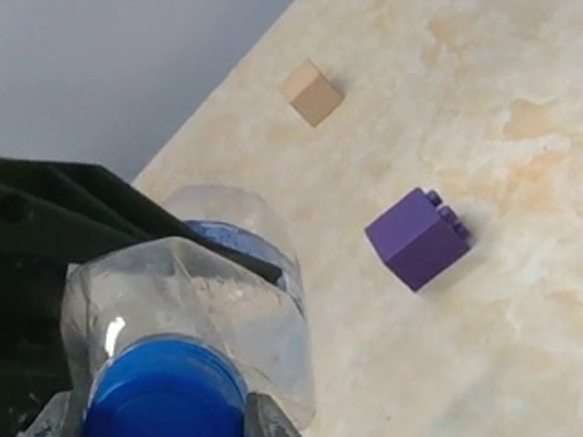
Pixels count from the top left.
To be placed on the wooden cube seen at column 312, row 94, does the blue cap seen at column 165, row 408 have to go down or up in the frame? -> up
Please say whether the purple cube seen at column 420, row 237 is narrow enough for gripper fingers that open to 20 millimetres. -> no
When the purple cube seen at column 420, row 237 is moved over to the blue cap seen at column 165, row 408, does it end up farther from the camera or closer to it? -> closer
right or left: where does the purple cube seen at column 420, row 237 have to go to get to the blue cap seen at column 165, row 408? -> left
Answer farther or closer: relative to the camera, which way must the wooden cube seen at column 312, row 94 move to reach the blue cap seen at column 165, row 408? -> closer
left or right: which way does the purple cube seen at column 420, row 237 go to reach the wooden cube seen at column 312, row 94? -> left
